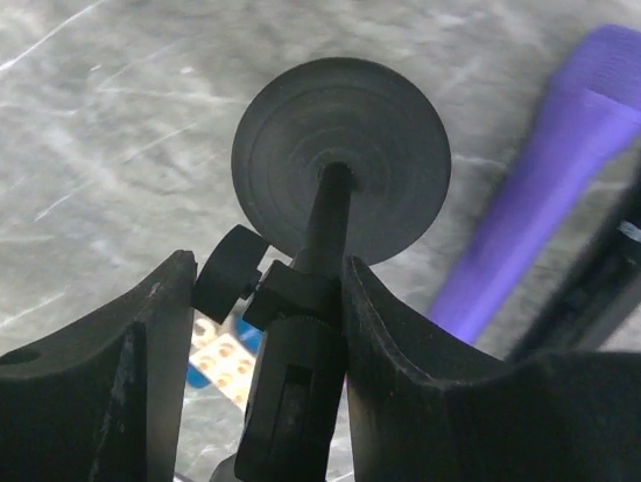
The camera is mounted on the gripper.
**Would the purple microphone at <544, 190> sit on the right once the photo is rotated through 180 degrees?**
No.

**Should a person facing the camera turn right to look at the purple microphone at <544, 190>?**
No.

